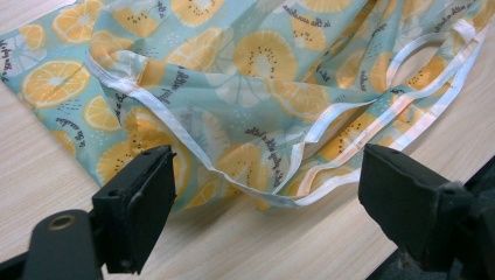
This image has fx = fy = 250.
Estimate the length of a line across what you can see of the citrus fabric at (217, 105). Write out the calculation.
True size ≈ 31.4 cm
Edge pixels: (28, 105), (447, 105)
Size in the image = 447 - 28 = 419 px
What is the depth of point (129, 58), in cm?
12.6
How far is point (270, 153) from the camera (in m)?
0.16
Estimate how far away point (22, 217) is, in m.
0.16
